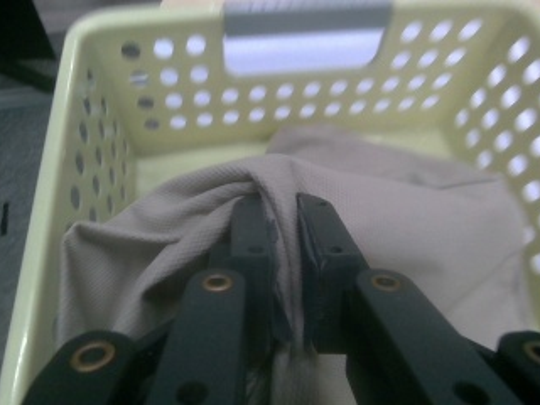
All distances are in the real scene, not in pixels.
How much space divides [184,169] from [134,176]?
29mm

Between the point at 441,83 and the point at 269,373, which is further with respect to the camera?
the point at 441,83

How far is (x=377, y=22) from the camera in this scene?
0.572ft

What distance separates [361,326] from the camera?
67 mm

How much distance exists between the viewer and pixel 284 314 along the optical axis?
0.084 meters

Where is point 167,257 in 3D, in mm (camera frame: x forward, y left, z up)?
(100, 28, -15)

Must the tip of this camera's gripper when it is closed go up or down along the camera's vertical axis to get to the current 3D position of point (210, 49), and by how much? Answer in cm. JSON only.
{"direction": "up", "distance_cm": 7.9}

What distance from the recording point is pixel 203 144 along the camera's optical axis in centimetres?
21.8

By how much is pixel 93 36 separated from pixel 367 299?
152mm

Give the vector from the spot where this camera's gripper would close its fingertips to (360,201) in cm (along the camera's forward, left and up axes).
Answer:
(2.6, -3.2, 0.8)

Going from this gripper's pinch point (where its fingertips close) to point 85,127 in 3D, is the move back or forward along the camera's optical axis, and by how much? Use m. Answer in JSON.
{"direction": "forward", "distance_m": 0.026}

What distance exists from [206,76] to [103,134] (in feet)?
0.189

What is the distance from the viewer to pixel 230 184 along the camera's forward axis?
11.3 cm

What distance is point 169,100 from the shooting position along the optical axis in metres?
0.188

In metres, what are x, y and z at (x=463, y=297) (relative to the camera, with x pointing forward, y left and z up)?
(0.153, -0.078, -0.039)

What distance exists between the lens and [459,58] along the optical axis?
19.9 centimetres

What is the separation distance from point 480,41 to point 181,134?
0.536 feet

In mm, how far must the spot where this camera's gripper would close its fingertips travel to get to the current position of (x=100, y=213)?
78

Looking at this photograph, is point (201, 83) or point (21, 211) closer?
point (201, 83)

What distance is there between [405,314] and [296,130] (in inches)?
6.51

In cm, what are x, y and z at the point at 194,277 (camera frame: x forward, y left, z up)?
(7.1, 1.5, -1.5)

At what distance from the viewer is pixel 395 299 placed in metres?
0.066

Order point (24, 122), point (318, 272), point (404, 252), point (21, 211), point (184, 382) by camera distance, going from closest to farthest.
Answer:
point (184, 382)
point (318, 272)
point (404, 252)
point (21, 211)
point (24, 122)

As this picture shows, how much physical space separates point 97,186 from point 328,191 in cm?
9.2

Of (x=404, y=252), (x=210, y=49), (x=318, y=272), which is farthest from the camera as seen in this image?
(x=210, y=49)

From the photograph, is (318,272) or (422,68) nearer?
(318,272)

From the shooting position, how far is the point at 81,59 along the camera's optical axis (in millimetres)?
143
